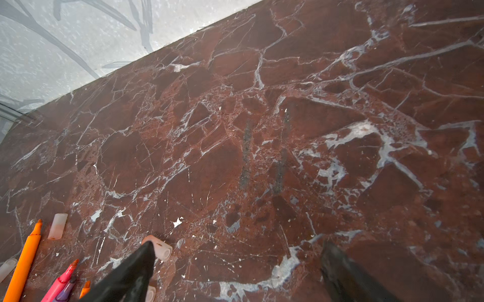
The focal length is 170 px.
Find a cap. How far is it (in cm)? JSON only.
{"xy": [161, 249], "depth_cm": 19.5}
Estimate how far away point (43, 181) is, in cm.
36.6
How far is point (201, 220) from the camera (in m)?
0.206
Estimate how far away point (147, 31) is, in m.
0.429
